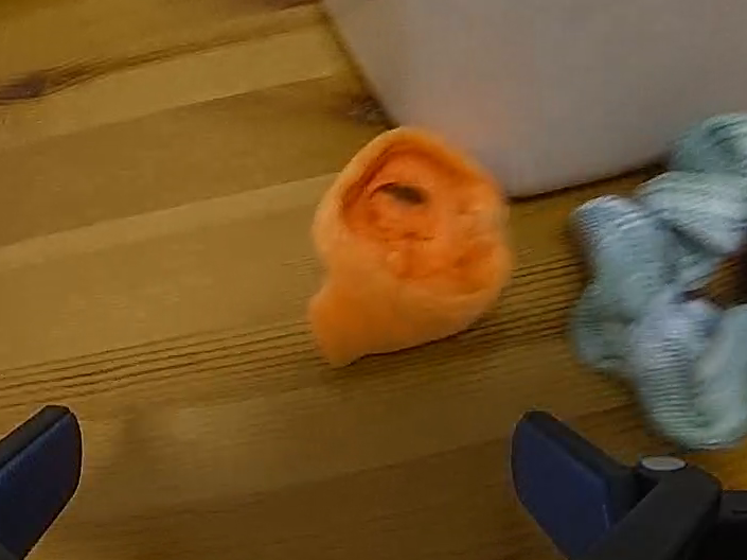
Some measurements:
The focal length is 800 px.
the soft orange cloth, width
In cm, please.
approx. 4.9 centimetres
